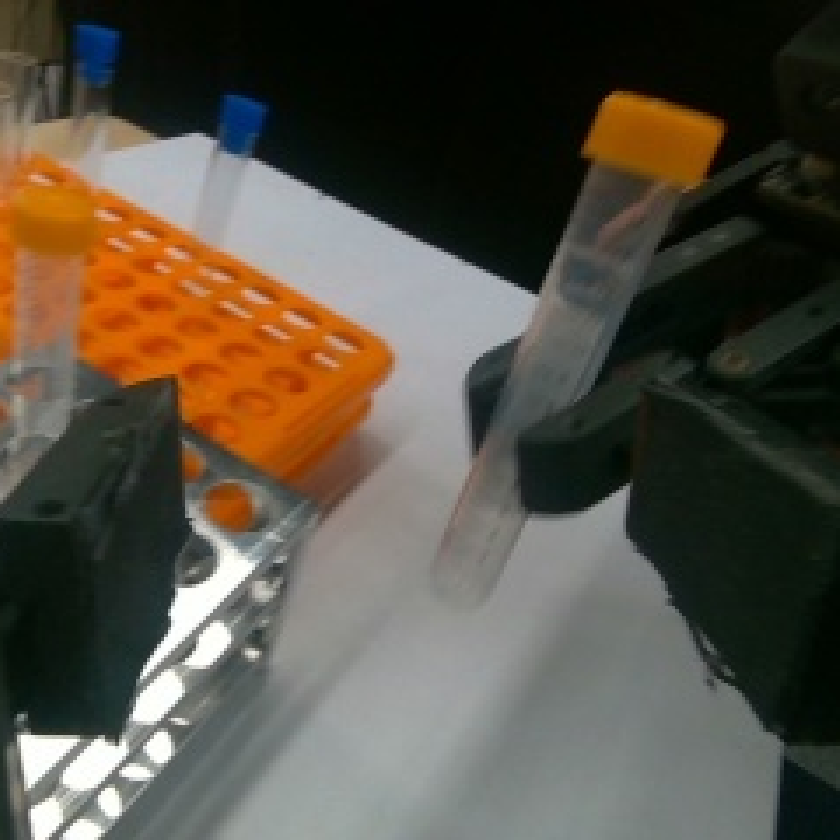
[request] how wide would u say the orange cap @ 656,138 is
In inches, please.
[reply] Roughly 0.5in.
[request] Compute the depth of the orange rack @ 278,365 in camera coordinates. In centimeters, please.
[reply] Roughly 29.7cm.
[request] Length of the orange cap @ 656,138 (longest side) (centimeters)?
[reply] It's 2.1cm long.
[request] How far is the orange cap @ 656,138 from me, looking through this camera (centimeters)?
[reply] Maybe 13.1cm.
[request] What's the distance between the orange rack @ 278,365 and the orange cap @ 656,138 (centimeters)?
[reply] I'd say 18.6cm.
